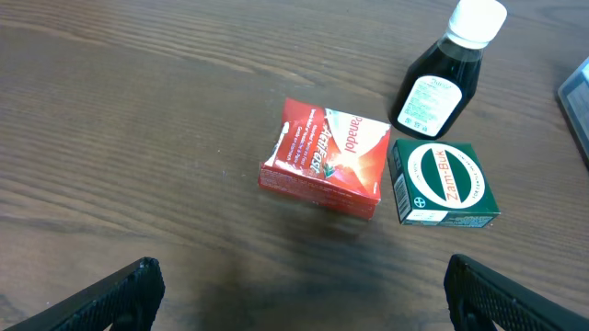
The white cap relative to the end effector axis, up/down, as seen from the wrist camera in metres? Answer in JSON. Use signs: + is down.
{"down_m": -0.076}

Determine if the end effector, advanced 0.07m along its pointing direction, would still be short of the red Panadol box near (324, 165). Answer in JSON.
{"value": true}

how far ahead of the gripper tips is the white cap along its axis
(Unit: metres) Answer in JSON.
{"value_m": 0.139}

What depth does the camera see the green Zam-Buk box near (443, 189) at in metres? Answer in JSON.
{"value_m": 0.211}

